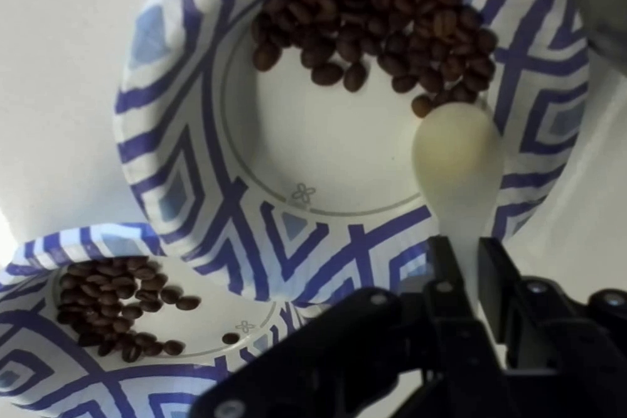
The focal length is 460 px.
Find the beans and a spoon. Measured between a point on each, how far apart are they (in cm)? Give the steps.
Beans: pixel (423, 54), depth ≈ 15.3 cm
Spoon: pixel (459, 174), depth ≈ 17.1 cm
Offset in the image plane ≈ 4.1 cm
Depth offset = 17.1 - 15.3 = 1.8 cm
Total distance = √(offset in the image plane² + depth offset²) = √(4.1² + 1.8²) = 4.5 cm
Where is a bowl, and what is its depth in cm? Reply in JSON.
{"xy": [326, 139], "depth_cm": 17.8}
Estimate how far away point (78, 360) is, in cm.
22.1
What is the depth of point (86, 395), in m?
0.219
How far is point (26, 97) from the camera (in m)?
0.156
